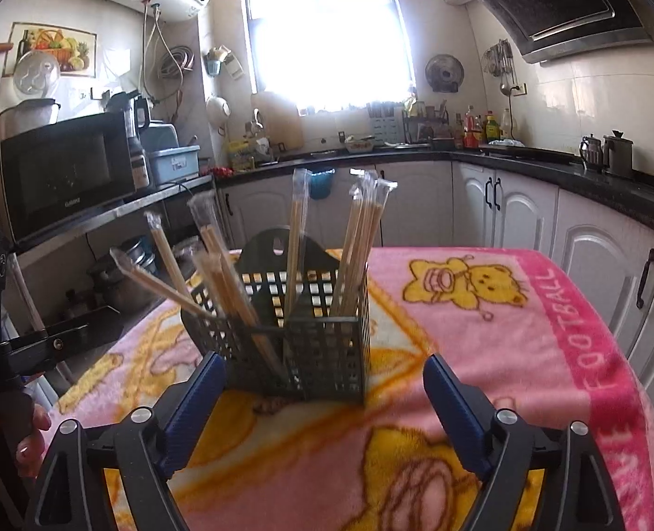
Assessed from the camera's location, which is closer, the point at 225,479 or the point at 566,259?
the point at 225,479

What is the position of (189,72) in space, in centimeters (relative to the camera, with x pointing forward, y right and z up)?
(136.5, -86.4, 125.3)

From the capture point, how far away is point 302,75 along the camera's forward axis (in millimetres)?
1729

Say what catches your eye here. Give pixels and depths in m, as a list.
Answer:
- caddy [307,343]: 0.236 m
- blanket [536,348]: 0.270 m

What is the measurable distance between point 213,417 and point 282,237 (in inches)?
8.04

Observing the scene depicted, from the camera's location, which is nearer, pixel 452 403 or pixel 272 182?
pixel 452 403

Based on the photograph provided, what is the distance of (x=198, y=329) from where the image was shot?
0.259 meters

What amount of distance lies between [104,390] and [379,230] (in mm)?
1403

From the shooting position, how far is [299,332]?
23.1cm

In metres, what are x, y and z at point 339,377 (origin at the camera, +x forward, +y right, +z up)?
(0.249, 0.012, -0.103)

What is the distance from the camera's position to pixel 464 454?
0.221 ft

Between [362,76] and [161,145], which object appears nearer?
[161,145]

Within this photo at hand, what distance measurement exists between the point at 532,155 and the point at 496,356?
974mm

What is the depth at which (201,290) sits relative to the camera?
287 millimetres

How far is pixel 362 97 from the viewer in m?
1.762

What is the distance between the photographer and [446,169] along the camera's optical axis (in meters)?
1.349

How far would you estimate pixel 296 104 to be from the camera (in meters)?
1.739

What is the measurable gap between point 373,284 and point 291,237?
0.246m
